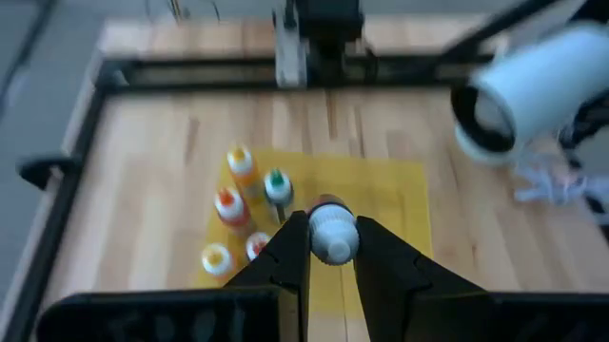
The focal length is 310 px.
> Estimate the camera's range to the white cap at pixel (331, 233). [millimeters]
89 mm
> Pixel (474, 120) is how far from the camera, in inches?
16.4 in
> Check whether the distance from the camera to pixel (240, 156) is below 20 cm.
no
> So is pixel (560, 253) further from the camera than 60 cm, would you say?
no
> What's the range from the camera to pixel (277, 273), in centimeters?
6.4 cm
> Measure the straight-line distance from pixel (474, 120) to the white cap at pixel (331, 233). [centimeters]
40.6 cm
